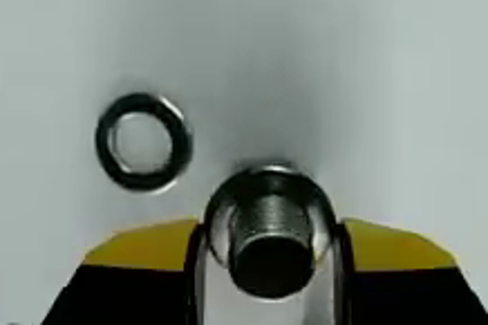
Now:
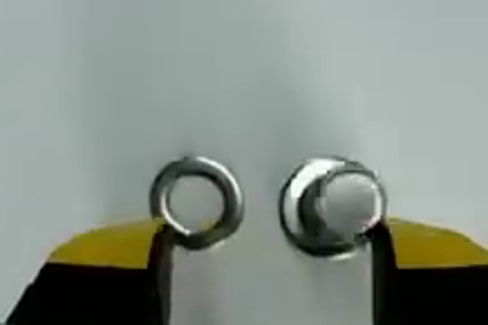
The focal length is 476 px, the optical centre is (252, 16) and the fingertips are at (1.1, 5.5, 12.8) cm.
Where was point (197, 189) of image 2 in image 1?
[148, 129]
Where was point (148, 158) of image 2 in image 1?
[110, 81]
